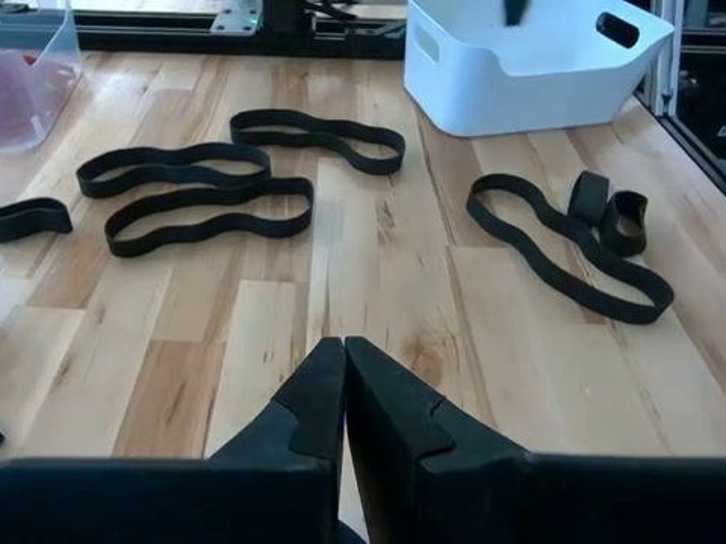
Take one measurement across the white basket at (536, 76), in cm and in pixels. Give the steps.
True size ≈ 20.1 cm
Opposite edges: (406, 68), (648, 68)
Size in the image = 648 - 406 = 242 px
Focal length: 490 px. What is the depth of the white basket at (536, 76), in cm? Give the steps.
Distance from the camera = focal length · true size / size in the image = 490 · 20.1 / 242 = 40.7 cm
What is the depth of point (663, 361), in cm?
26.7
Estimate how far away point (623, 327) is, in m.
0.284
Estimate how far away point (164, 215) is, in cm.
35.0
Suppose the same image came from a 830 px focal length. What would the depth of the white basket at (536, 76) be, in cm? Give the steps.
Distance from the camera = focal length · true size / size in the image = 830 · 20.1 / 242 = 68.9 cm
